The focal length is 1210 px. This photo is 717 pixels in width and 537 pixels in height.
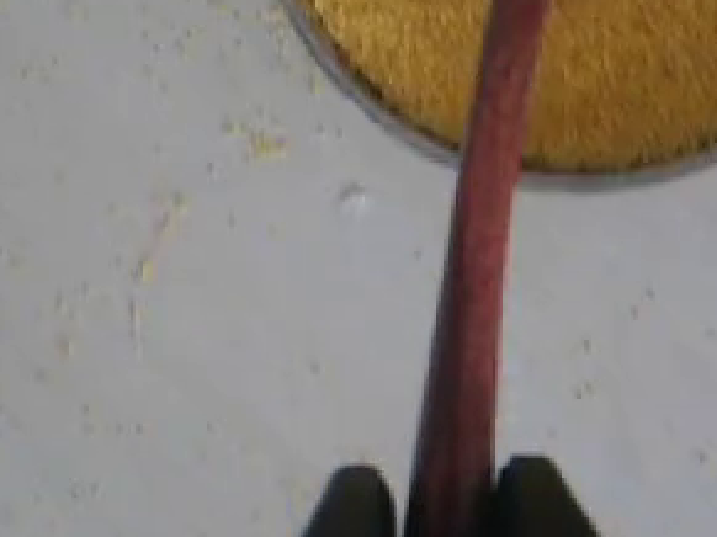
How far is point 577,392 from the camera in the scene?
294 millimetres

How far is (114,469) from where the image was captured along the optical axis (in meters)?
0.343

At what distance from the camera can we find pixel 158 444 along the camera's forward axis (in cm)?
33.7

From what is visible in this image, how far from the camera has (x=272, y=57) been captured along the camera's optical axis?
0.320 meters

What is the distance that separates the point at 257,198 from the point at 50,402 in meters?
0.086

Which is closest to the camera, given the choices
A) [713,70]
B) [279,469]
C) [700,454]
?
[713,70]

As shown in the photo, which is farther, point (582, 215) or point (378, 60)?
point (582, 215)

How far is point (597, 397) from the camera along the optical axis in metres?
0.292

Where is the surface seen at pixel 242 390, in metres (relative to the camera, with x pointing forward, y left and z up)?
(0.327, 0.031, -0.032)

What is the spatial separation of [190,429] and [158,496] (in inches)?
0.83

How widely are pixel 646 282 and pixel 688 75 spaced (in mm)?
62

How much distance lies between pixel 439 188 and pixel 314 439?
0.242 feet

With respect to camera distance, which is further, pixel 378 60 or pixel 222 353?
pixel 222 353

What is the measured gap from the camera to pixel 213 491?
1.087 feet

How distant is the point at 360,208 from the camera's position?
1.025ft

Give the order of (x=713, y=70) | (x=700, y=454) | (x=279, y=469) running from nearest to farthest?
(x=713, y=70)
(x=700, y=454)
(x=279, y=469)

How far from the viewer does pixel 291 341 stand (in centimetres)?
32.1

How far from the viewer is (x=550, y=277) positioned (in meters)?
0.295

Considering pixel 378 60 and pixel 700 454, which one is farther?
pixel 700 454

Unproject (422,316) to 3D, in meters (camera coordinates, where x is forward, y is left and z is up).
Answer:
(0.308, -0.016, -0.012)

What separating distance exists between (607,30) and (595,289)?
0.235ft

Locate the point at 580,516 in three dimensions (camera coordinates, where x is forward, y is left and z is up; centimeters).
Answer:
(10.8, -2.0, -2.2)

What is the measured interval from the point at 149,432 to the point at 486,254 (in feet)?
0.796
